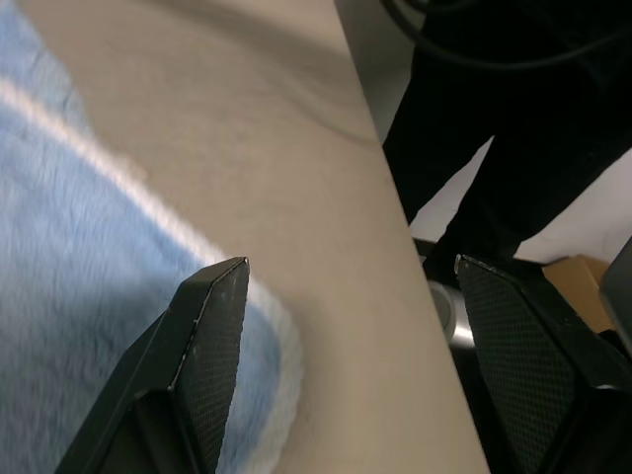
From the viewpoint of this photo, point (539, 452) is 7 cm away.
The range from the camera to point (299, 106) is 25 cm.
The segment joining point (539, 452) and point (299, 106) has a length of 23 cm.
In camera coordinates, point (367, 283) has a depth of 17 cm.
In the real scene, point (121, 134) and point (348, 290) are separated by 12 cm, point to point.
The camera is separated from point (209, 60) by 25 cm.
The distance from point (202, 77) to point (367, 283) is 16 cm.
